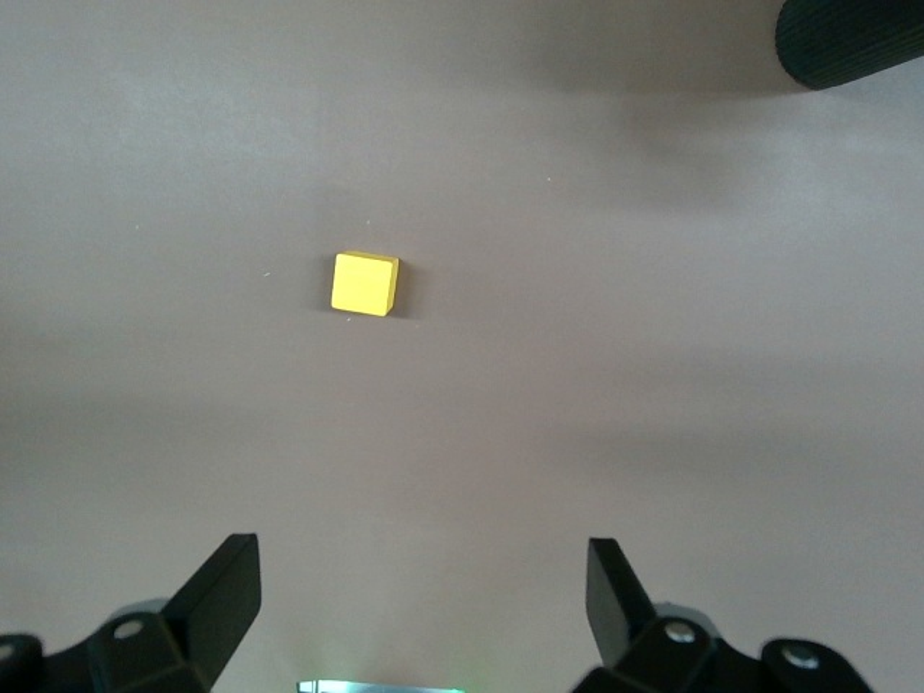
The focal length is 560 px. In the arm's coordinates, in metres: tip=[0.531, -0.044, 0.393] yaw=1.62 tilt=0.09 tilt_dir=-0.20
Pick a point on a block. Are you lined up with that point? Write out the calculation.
Block: pixel (364, 283)
Where the gripper would land: (459, 328)
Gap right in the image: about -0.082 m
Gap up in the image: about 0.049 m
Image right, in the arm's axes = (cos(yaw), sin(yaw)) = (cos(1.62), sin(1.62)) = (-0.049, 0.999)
Image up, in the arm's axes = (-sin(yaw), cos(yaw)) = (-0.999, -0.049)
Move = gap right * image right + gap up * image up = -0.082 * (-0.049, 0.999) + 0.049 * (-0.999, -0.049) = (-0.045, -0.084) m
Goal = tip + move = (0.531, -0.044) + (-0.045, -0.084) = (0.486, -0.128) m
Length of the move = sqrt((-0.045)^2 + (-0.084)^2) = 0.095 m
Lined up (within 0.02 m)? 0.095 >= 0.02, so no
